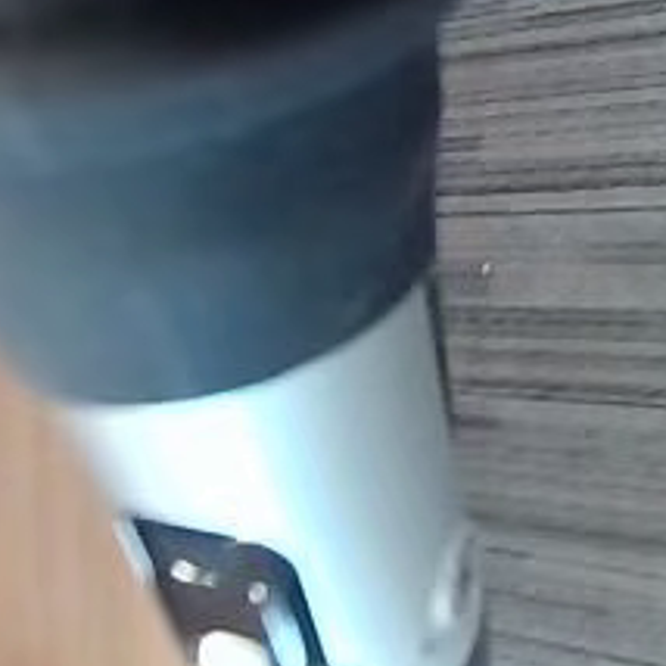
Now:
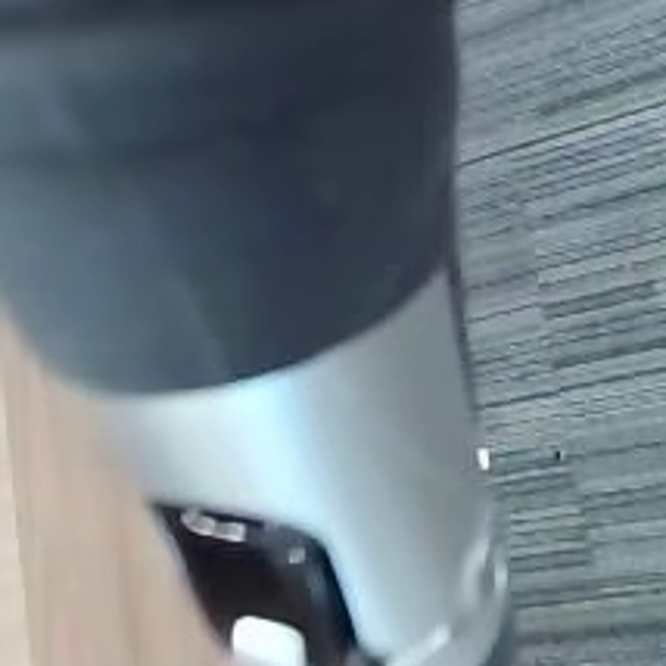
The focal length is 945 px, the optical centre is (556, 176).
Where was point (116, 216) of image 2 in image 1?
on the gripper
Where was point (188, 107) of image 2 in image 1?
on the gripper
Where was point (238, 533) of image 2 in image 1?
on the gripper
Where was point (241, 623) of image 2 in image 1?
on the gripper
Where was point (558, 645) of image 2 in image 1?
hidden
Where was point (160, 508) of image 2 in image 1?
on the gripper
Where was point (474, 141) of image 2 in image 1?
out of view
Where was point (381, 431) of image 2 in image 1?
on the gripper
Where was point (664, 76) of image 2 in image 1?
out of view
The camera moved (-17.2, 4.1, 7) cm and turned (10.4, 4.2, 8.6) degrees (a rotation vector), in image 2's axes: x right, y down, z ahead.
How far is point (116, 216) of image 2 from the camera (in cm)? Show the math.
Match in image 1: it moves with the camera, so can't triangulate
Depth by eye ≈ 5.8 cm
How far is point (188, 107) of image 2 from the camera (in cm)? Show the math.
Match in image 1: it moves with the camera, so can't triangulate
Depth by eye ≈ 5.4 cm
